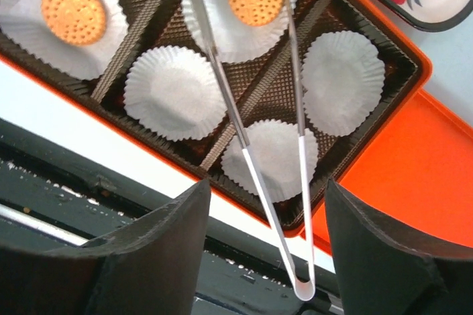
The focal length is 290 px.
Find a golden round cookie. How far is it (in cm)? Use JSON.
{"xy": [72, 11], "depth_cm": 24.0}
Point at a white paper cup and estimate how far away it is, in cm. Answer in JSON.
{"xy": [82, 61], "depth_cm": 25.1}
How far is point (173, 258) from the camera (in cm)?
9.2
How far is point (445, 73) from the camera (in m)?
0.30
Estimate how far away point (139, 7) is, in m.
0.25
